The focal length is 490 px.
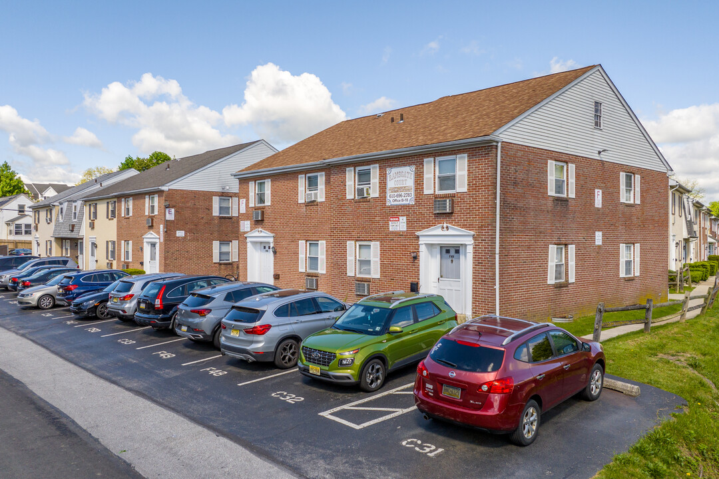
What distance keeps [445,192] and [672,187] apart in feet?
66.1

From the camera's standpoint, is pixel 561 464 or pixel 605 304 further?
pixel 605 304

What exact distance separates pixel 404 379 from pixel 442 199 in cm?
770

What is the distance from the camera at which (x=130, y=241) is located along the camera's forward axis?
33688mm

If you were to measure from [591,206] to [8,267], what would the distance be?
36049 millimetres

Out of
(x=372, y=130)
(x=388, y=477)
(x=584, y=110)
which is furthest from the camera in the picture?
(x=372, y=130)

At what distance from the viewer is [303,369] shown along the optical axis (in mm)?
10109

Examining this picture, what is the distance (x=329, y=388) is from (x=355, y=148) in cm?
1268

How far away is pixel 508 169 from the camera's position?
1603 centimetres

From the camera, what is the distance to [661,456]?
7281 mm

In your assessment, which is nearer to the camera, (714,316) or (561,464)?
(561,464)

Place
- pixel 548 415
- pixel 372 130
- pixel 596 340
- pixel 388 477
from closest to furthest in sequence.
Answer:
pixel 388 477
pixel 548 415
pixel 596 340
pixel 372 130

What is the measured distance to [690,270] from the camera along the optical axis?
33719 millimetres

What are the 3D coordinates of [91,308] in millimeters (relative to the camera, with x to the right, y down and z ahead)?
(-10363, 2665, 18797)

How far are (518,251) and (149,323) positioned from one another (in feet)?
40.3

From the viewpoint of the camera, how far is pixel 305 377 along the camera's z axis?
1112 cm

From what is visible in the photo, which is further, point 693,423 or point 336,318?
point 336,318

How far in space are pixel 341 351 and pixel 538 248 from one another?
404 inches

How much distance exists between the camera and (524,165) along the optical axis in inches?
655

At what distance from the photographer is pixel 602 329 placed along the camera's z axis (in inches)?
612

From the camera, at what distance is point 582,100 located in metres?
18.9

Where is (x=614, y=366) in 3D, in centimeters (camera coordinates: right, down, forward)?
(595, 296, 1136)

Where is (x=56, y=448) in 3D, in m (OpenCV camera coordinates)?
(-4.61, 3.18, 7.39)
